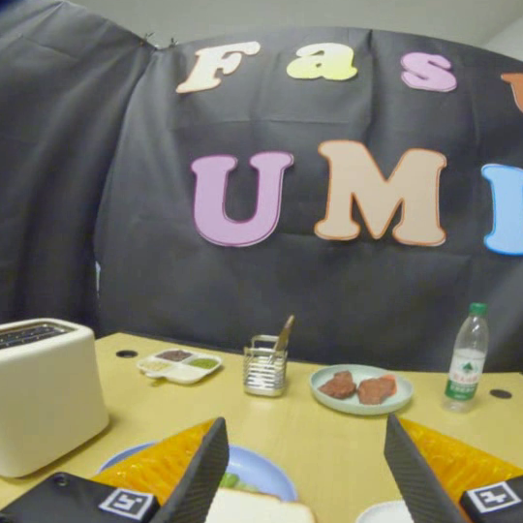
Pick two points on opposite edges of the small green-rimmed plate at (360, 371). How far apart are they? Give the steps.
Physical size ≈ 19.4 cm
Edges: (310, 386), (413, 394)
Size in pixels = √((413 - 310)² + (394 - 386)²) = 103 px
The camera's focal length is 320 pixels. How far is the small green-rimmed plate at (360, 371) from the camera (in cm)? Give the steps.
Distance = focal length × physical size / size in pixels = 320 × 19.4 / 103 = 60.3 cm
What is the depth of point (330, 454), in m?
0.37
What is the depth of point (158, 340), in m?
0.90
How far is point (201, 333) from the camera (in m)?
0.91
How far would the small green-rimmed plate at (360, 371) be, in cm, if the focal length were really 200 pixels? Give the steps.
Distance = focal length × physical size / size in pixels = 200 × 19.4 / 103 = 37.7 cm
